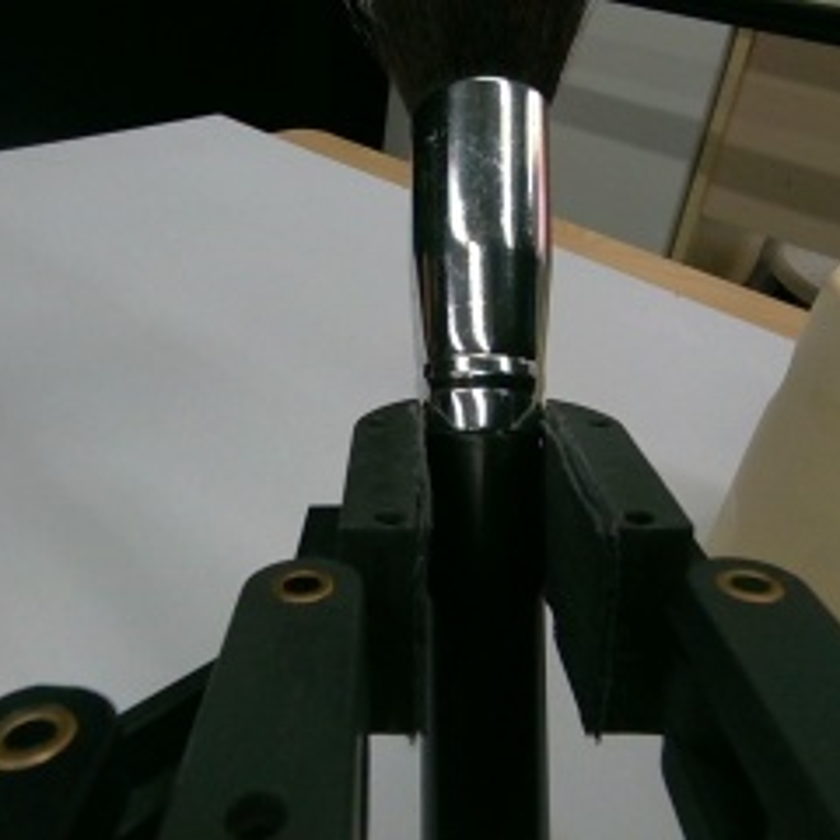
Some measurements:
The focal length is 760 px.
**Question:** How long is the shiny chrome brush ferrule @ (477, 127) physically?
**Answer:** 41 mm

